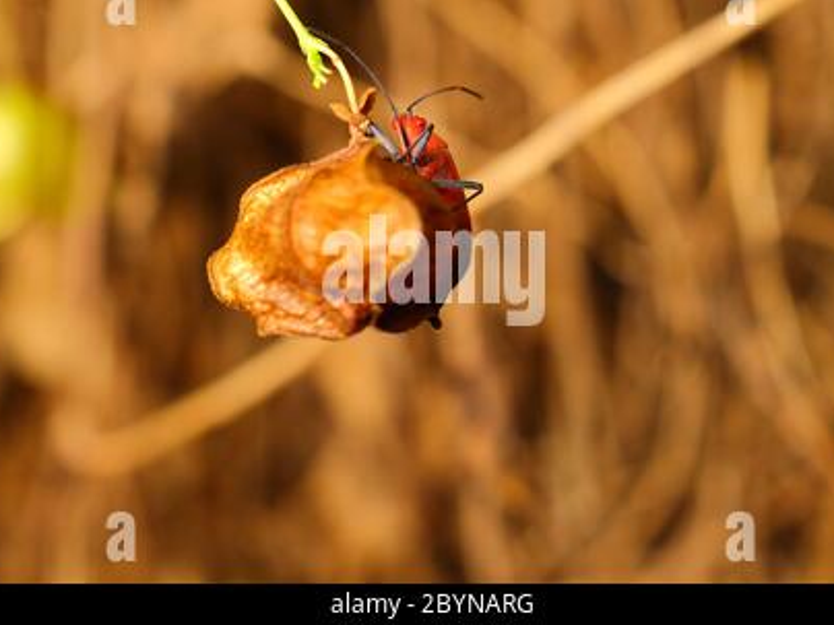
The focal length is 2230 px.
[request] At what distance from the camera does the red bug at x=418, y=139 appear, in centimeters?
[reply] about 15 cm
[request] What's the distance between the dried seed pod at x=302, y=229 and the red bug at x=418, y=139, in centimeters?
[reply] about 1 cm
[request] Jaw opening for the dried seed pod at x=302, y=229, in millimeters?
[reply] about 16 mm
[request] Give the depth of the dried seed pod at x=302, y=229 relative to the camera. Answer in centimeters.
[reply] about 14 cm
